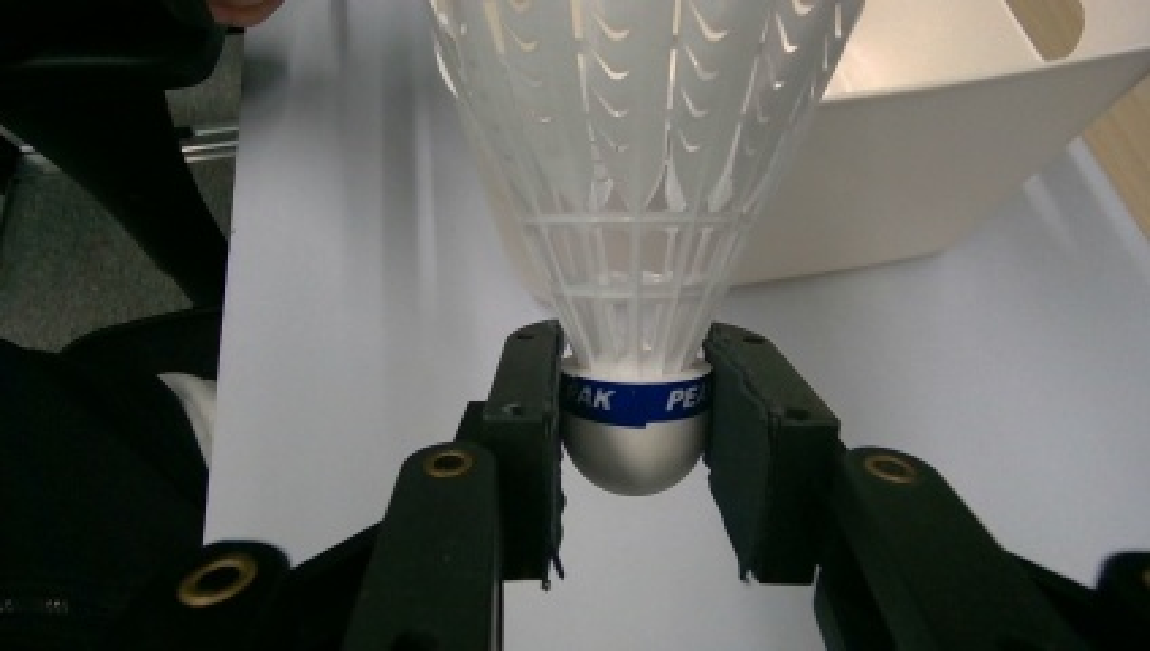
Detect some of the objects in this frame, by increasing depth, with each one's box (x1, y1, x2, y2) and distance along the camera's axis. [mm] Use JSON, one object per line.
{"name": "white plastic box", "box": [732, 0, 1150, 285], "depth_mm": 190}
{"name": "black office chair", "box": [0, 0, 228, 304], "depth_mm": 320}

